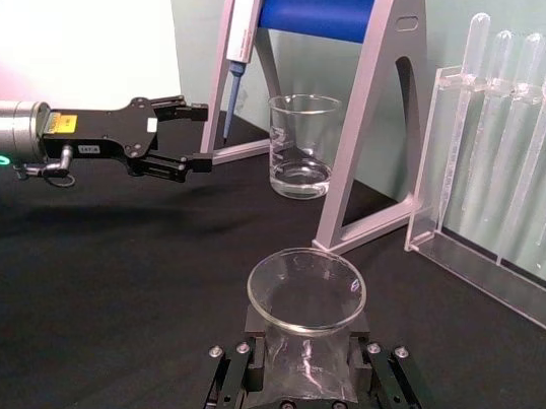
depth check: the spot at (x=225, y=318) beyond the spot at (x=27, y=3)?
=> No.
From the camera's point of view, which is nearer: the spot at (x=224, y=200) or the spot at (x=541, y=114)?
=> The spot at (x=541, y=114).
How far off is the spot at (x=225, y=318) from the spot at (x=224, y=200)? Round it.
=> 20 cm.
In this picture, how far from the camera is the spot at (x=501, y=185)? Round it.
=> 38 cm.
